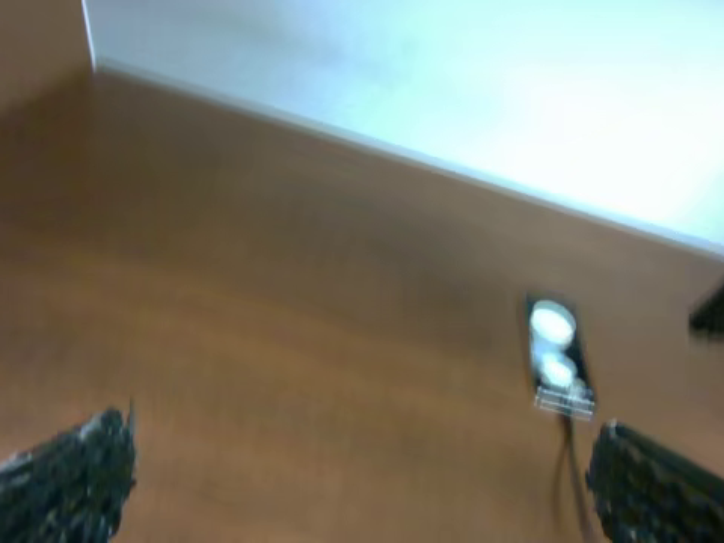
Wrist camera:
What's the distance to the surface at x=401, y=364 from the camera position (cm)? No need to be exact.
51
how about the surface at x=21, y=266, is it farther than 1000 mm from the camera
no
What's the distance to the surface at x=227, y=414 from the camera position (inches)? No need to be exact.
17
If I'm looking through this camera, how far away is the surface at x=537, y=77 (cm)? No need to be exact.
73
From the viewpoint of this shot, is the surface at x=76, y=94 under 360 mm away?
no
